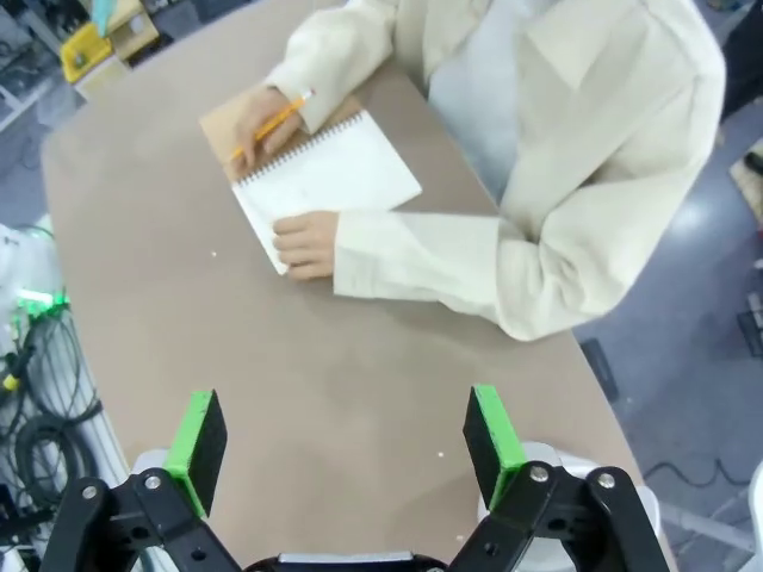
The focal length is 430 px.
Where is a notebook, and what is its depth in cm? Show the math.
Location: (346, 167)
Edge pixels: (250, 224), (390, 143)
Size in pixels = sqrt((390 - 250)**2 + (224 - 143)**2) = 162 px
Actual size ~ 21.1 cm
Depth = focal length * actual size / size in pixels = 430 * 21.1 / 162 = 56.0 cm
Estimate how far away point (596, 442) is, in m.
0.47
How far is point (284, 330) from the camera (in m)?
0.51
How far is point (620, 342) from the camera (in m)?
1.34
